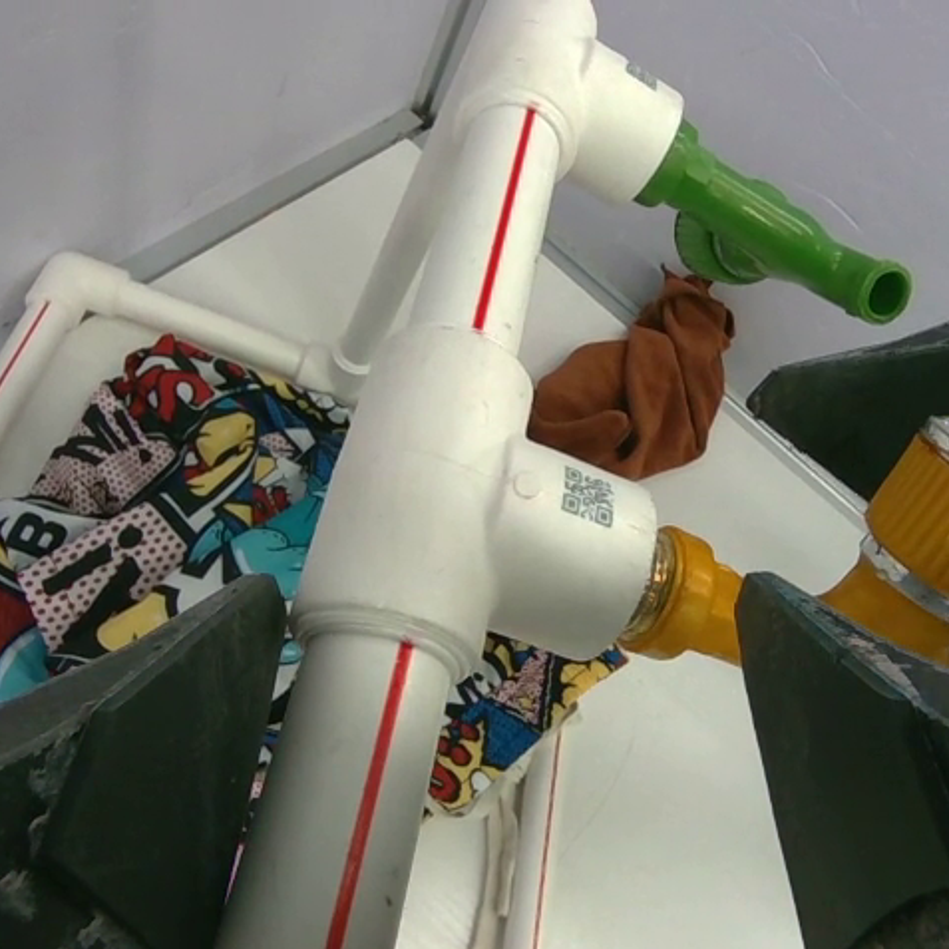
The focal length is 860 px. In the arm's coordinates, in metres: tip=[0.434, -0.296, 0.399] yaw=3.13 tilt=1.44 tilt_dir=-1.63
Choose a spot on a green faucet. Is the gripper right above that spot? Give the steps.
Green faucet: at (751, 239)
Spot straight below the gripper: (509, 586)
Gap right in the picture ≈ 0.086 m
Gap up in the picture ≈ 0.138 m
Picture right, in the arm's axes = (cos(yaw), sin(yaw)) = (cos(3.13), sin(3.13)) = (-1.000, 0.012)
Picture up, in the arm's axes = (-sin(yaw), cos(yaw)) = (-0.012, -1.000)
Move = gap right * picture right + gap up * picture up = 0.086 * (-1.000, 0.012) + 0.138 * (-0.012, -1.000) = (-0.088, -0.137) m
Target = tip + move = (0.434, -0.296) + (-0.088, -0.137) = (0.346, -0.433) m
Length of the move = sqrt((-0.088)^2 + (-0.137)^2) = 0.163 m
Lined up (within 0.02 m)? 0.163 >= 0.02, so no
